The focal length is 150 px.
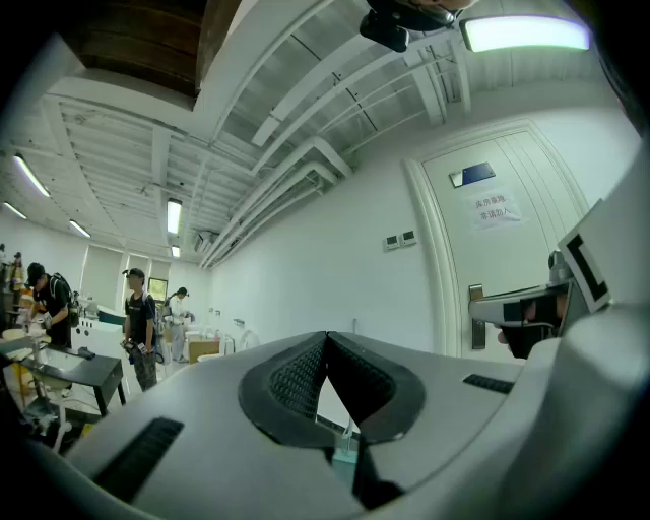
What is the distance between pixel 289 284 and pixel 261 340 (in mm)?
1090

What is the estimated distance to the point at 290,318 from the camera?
1.624 meters

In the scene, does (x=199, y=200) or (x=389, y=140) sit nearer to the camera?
(x=389, y=140)

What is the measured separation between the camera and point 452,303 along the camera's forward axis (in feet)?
2.275

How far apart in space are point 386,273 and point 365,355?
1011mm

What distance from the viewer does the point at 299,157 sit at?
1.182 meters

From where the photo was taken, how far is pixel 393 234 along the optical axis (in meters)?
1.016

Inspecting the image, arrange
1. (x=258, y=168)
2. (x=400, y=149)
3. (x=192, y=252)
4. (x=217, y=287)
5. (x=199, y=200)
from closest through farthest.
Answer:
(x=400, y=149)
(x=258, y=168)
(x=199, y=200)
(x=192, y=252)
(x=217, y=287)

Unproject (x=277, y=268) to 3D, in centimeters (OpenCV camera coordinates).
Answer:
(-64.5, 13.7, 200.6)

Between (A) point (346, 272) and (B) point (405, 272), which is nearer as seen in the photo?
(B) point (405, 272)

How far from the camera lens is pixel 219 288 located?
14.266 feet

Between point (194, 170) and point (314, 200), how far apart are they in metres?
1.741

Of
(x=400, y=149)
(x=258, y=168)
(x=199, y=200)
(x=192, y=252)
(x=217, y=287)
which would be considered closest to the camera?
(x=400, y=149)

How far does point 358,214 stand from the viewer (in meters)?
1.263

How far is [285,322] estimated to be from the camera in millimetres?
1671

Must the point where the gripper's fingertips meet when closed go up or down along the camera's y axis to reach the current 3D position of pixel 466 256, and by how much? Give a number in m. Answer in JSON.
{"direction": "up", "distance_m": 0.065}

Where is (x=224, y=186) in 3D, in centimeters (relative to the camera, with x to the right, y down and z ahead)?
(-152.3, -109.4, 194.9)

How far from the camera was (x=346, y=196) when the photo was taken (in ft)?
4.559

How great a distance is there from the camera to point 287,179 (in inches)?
57.84

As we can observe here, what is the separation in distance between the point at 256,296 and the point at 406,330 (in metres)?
2.228

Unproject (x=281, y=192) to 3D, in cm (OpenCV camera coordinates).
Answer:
(-50.2, -75.8, 163.9)

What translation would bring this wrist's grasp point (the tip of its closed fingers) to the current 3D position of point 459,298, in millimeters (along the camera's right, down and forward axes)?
(741, 169, 572)

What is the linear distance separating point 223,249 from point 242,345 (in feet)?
8.812

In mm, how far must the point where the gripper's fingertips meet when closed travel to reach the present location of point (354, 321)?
1063

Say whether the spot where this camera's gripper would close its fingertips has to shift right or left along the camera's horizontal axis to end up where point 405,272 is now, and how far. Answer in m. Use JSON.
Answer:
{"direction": "right", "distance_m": 0.505}

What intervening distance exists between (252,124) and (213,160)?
77.2 cm
